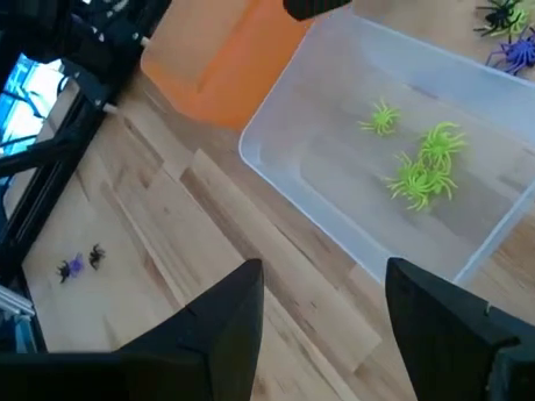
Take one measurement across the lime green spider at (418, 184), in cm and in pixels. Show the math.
Actual size ≈ 2.7 cm
Endpoints: (397, 177), (432, 189)
Size in the image = √((432 - 397)² + (189 - 177)²) = 37 px
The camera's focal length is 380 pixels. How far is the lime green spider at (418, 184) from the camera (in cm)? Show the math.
Distance = focal length × actual size / size in the image = 380 × 2.7 / 37 = 27.7 cm
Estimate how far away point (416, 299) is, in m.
0.084
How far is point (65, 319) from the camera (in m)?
0.500
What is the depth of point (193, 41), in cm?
41.7
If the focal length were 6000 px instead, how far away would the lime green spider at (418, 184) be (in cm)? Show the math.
Distance = focal length × actual size / size in the image = 6000 × 2.7 / 37 = 437.8 cm
